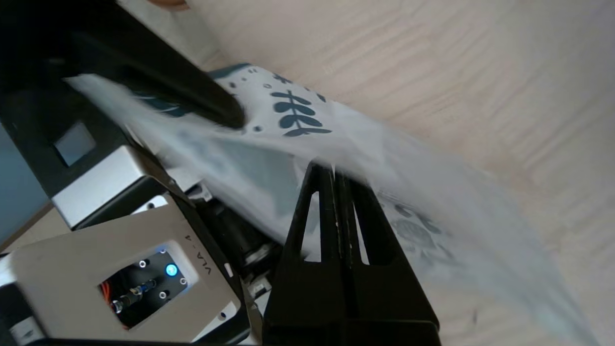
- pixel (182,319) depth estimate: 34 centimetres
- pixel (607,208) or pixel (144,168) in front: pixel (607,208)
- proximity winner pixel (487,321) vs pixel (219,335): pixel (487,321)
